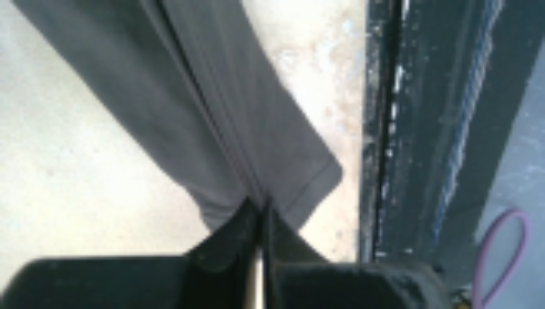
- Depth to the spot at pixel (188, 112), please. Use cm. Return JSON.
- {"estimate_cm": 16.3}
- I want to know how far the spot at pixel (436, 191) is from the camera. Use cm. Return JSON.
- {"estimate_cm": 24.5}
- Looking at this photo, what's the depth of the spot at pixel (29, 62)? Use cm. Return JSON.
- {"estimate_cm": 13.9}
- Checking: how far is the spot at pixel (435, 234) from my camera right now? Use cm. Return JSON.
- {"estimate_cm": 26.9}
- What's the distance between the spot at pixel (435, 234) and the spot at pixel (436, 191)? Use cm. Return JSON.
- {"estimate_cm": 5.3}
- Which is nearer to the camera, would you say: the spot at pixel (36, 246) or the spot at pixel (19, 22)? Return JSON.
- {"estimate": "spot at pixel (19, 22)"}
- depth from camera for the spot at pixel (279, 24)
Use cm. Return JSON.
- {"estimate_cm": 15.9}
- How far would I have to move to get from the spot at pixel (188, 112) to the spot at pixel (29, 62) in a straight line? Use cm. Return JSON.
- {"estimate_cm": 8.0}
